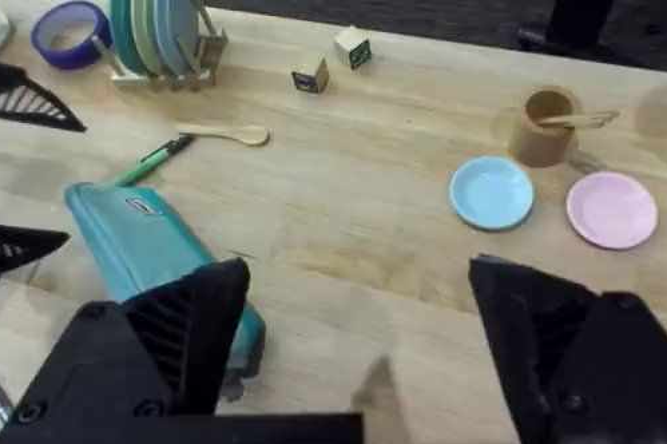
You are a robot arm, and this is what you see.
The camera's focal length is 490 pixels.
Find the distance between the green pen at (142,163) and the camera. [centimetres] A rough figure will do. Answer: 54 cm.
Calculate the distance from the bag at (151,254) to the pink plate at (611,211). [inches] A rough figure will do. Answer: 16 in.
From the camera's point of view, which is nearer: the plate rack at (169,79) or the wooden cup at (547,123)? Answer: The wooden cup.
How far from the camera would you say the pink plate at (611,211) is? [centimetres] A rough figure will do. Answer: 46 cm.
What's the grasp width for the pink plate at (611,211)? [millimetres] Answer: 80 mm.
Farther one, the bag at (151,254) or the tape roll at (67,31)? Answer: The tape roll.
